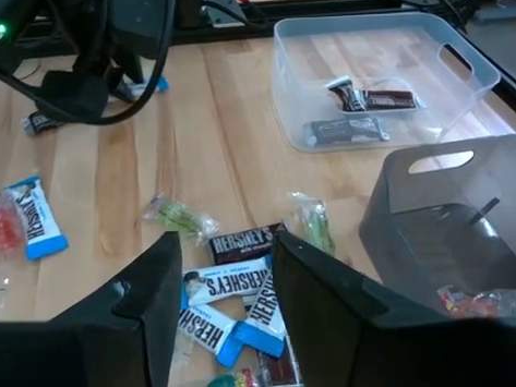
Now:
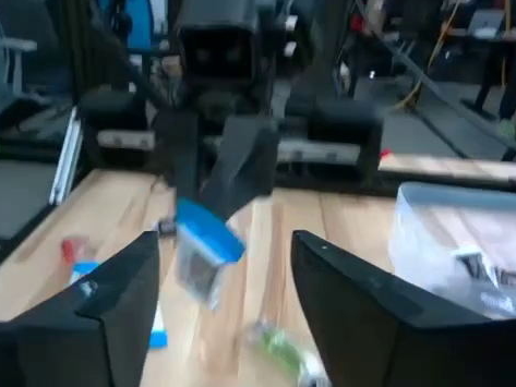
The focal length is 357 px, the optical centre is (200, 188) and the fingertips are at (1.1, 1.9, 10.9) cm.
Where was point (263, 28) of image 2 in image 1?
out of view
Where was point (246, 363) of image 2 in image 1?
[148, 241]
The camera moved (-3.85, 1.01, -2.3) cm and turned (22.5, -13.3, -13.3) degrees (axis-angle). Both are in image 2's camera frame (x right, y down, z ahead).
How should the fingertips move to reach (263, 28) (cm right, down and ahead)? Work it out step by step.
In image 1: out of view, so can't triangulate
Depth by eye: about 19.4 cm
Right of the camera = (x - centre x) * depth / focal length = (263 - 200) * 19.4 / 357 = 3.4 cm
Down from the camera = (y - centre y) * depth / focal length = (28 - 188) * 19.4 / 357 = -8.7 cm
Offset = (right, down, depth) - fingertips = (3.4, -8.7, 19.4) - (1.1, 1.9, 10.9) = (2.3, -10.6, 8.5) cm
If I closed now, would that point be between the fingertips? no
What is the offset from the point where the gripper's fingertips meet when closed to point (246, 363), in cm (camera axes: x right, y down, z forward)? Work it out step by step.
In image 1: (148, 241)
Lens distortion: small
Without the rotation = (148, 241) rotated by (-22.5, 13.3, 13.3) degrees = (200, 394)
Parallax in x = 200 - 246 = -46 px
Pixels from centre = 200 - 200 = 0 px
Depth = (focal length * move right - pixels from centre * move ahead) / parallax = (357 * (-3.85) - 0 * (-2.3)) / (-46) = (-1374.45 - 0) / (-46) = -1374.45 / (-46) = 29.9 cm
Right of the camera = (x - centre x) * depth / focal length = (246 - 200) * 29.9 / 357 = 3.9 cm
Down from the camera = (y - centre y) * depth / focal length = (363 - 188) * 29.9 / 357 = 14.7 cm
Offset = (right, down, depth) - fingertips = (3.9, 14.7, 29.9) - (1.1, 1.9, 10.9) = (2.8, 12.8, 19.0) cm
If I closed now, would that point be between the fingertips? no
